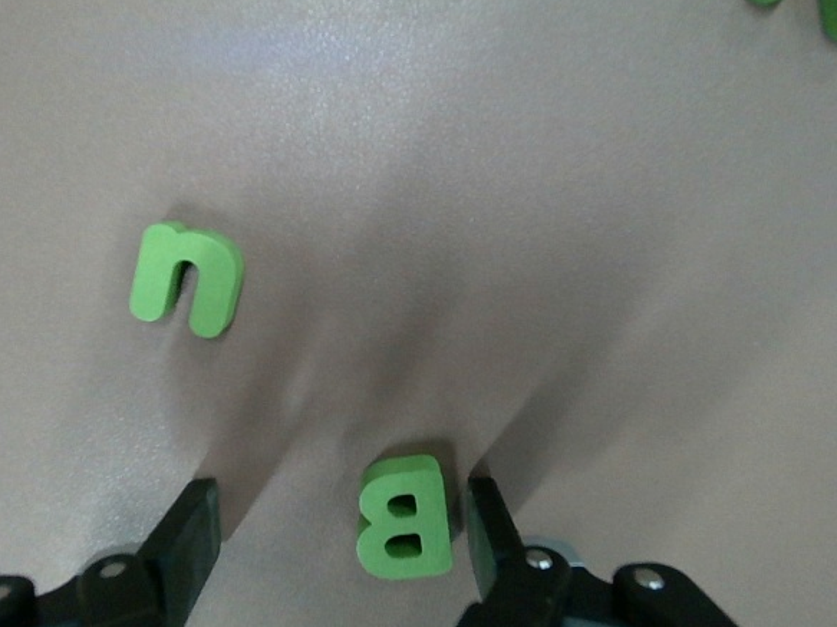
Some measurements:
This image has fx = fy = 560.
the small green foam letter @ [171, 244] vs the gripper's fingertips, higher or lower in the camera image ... Higher.
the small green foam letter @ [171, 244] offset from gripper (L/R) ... Left: 0.038 m.
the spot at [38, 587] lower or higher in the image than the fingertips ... Lower.
